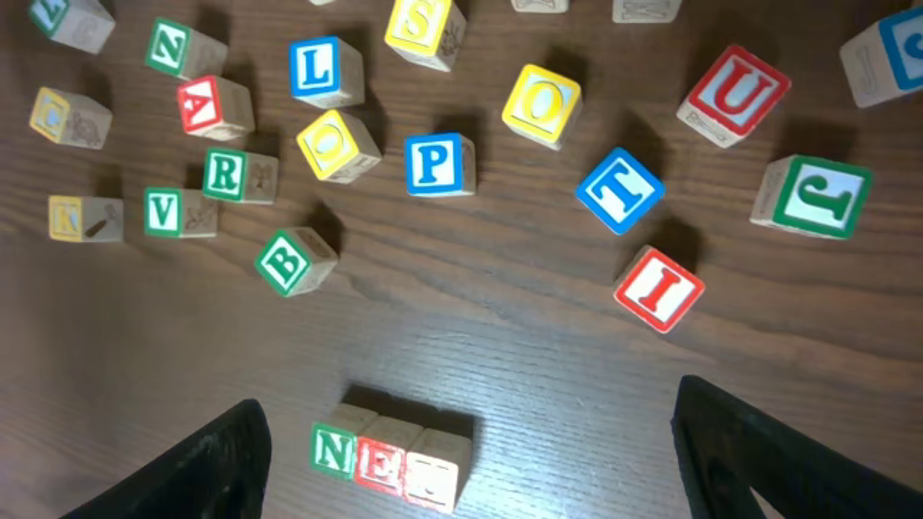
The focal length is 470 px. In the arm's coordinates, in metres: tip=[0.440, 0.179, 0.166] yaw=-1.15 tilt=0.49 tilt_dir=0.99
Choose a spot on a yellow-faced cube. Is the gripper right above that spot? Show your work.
Yellow-faced cube: at (542, 108)
Where the gripper would land: (544, 313)
Gap right in the picture ≈ 0.001 m
Gap up in the picture ≈ 0.103 m
Picture right, in the arm's axes = (cos(yaw), sin(yaw)) = (cos(-1.15), sin(-1.15)) = (0.408, -0.913)
Picture up, in the arm's axes = (-sin(yaw), cos(yaw)) = (0.913, 0.408)
Move = gap right × picture right + gap up × picture up = 0.001 × (0.408, -0.913) + 0.103 × (0.913, 0.408) = (0.094, 0.041) m
Target = tip + move = (0.440, 0.179) + (0.094, 0.041) = (0.534, 0.220) m
Distance to move = √(0.094² + 0.041²) = 0.103 m
Lined up (within 0.02 m)? 0.103 ≥ 0.02, so no
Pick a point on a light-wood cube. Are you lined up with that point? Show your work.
Light-wood cube: at (427, 23)
Where the gripper would land: (544, 313)
Gap right in the picture ≈ -0.056 m
Gap up in the picture ≈ 0.149 m
Picture right, in the arm's axes = (cos(yaw), sin(yaw)) = (cos(-1.15), sin(-1.15)) = (0.408, -0.913)
Picture up, in the arm's axes = (-sin(yaw), cos(yaw)) = (0.913, 0.408)
Move = gap right × picture right + gap up × picture up = -0.056 × (0.408, -0.913) + 0.149 × (0.913, 0.408) = (0.113, 0.112) m
Target = tip + move = (0.440, 0.179) + (0.113, 0.112) = (0.553, 0.291) m
Distance to move = √(0.113² + 0.112²) = 0.159 m
Lined up (within 0.02 m)? 0.159 ≥ 0.02, so no
